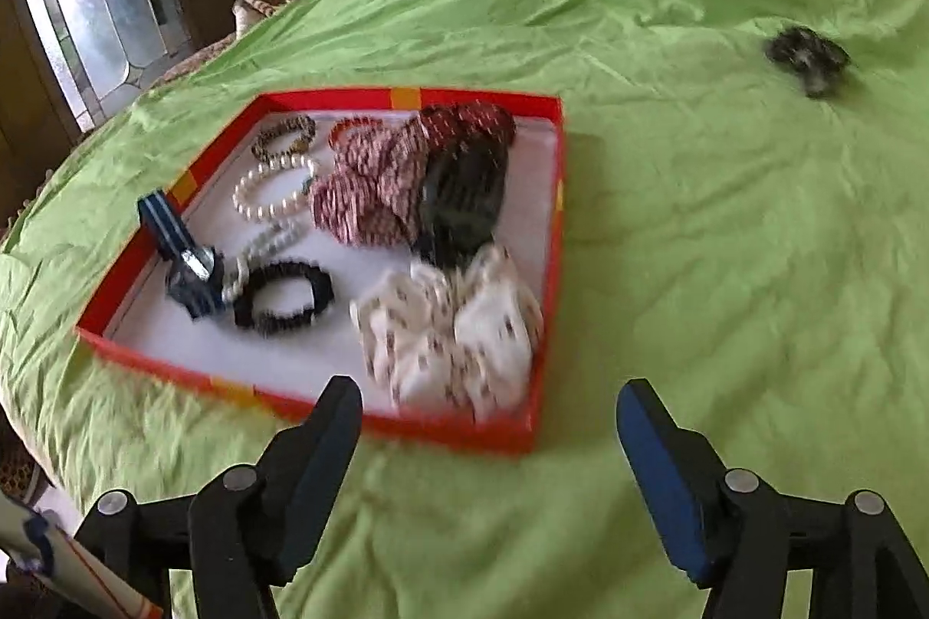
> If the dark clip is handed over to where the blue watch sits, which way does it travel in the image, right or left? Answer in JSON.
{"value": "left"}
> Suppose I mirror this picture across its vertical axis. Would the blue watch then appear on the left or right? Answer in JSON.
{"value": "right"}
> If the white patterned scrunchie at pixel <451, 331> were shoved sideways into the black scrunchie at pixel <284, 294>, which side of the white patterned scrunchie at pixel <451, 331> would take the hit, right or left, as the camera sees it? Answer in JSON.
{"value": "left"}
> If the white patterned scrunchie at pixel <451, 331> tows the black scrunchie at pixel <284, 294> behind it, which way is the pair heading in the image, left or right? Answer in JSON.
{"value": "right"}
